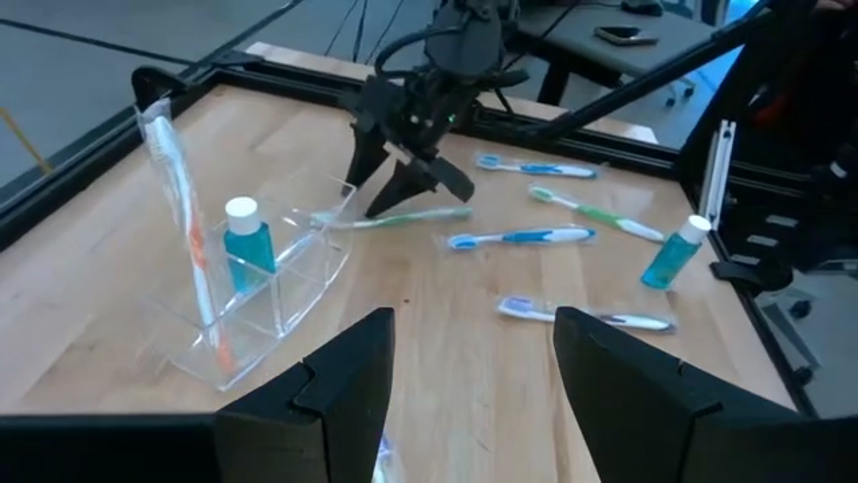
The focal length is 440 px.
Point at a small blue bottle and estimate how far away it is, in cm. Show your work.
Pixel: (680, 247)
Opposite edges: (650, 286), (703, 217)
Size in the image = sqrt((703 - 650)**2 + (286 - 217)**2) = 87 px
Physical size ~ 9.1 cm
Distance from the camera = focal length * physical size / size in the image = 440 * 9.1 / 87 = 46.0 cm
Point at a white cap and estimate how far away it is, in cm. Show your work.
Pixel: (243, 208)
Opposite edges: (240, 198), (246, 234)
Size in the image = sqrt((246 - 240)**2 + (234 - 198)**2) = 36 px
Physical size ~ 2.8 cm
Distance from the camera = focal length * physical size / size in the image = 440 * 2.8 / 36 = 34.2 cm
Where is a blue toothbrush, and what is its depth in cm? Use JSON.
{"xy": [570, 234], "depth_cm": 50.9}
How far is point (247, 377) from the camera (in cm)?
32.6
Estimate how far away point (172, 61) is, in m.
2.508
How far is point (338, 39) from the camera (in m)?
3.143
